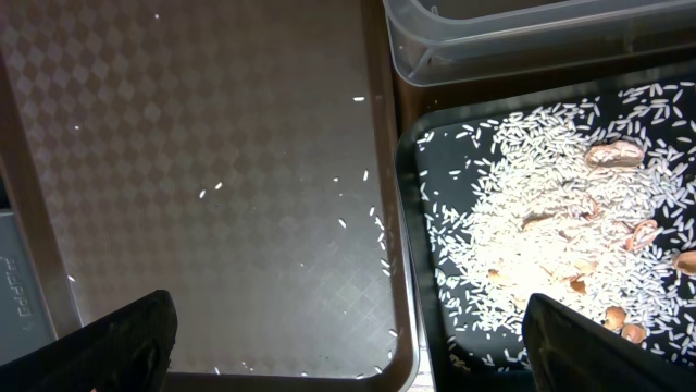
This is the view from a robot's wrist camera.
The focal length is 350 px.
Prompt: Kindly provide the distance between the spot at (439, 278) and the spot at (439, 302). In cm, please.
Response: 1.7

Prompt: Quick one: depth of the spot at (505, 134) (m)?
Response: 0.202

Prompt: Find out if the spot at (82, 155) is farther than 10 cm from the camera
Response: yes

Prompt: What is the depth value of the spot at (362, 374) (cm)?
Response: 25.5

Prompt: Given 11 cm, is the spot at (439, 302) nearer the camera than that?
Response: no

